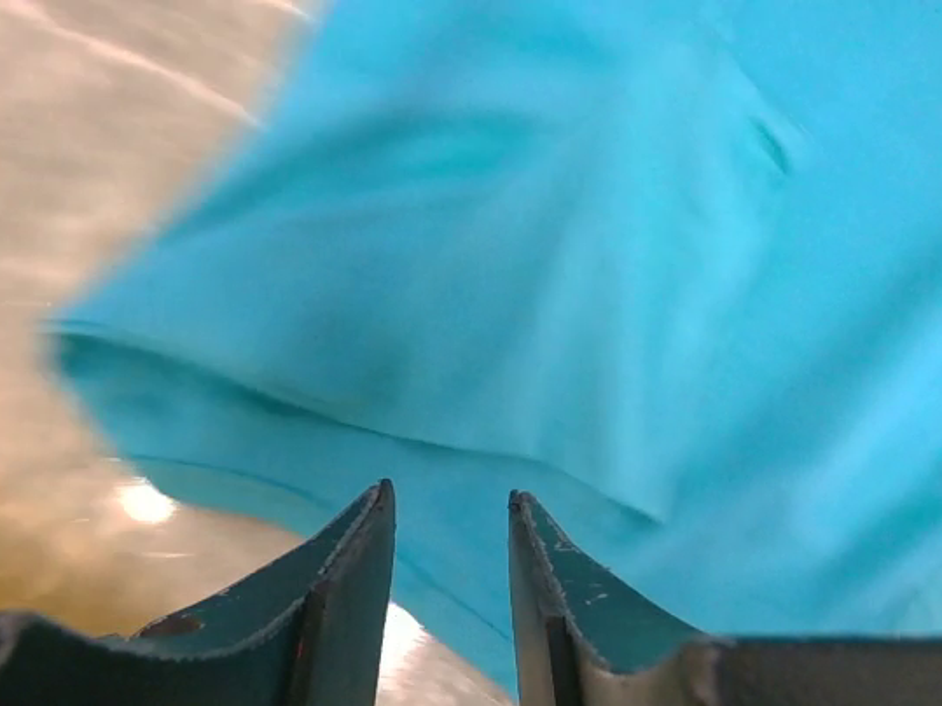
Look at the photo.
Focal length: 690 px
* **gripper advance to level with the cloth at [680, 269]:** 4.4in
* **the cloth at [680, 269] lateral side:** right
